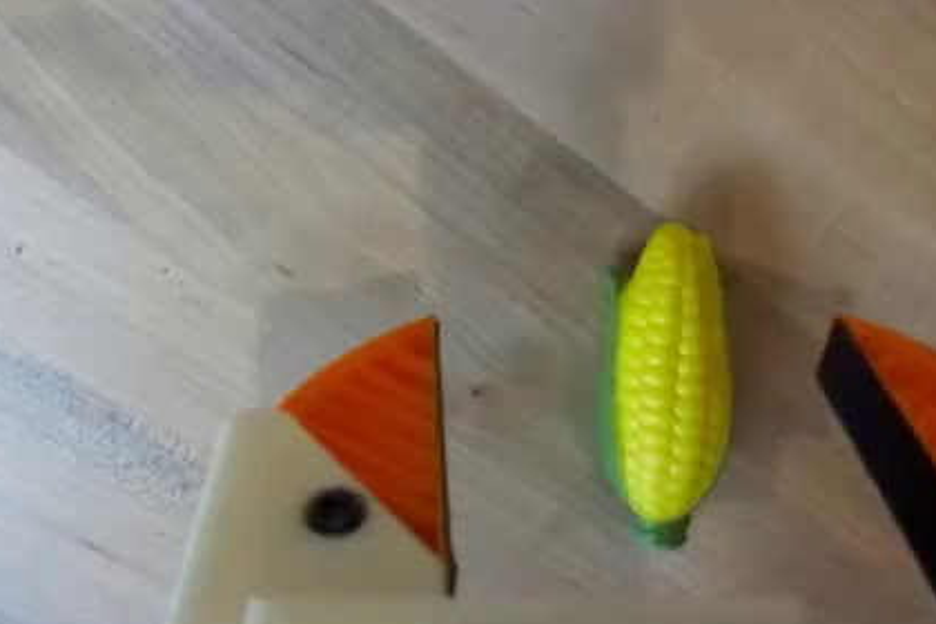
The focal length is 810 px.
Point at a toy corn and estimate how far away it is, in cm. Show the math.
Pixel: (665, 408)
Endpoints: (665, 226), (665, 547)
Apparent size = 547 - 226 = 321 px
True size: about 9.4 cm
Distance = focal length * true size / apparent size = 810 * 9.4 / 321 = 23.7 cm
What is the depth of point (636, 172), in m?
0.241
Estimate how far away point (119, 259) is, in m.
0.232
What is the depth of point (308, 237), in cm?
23.5
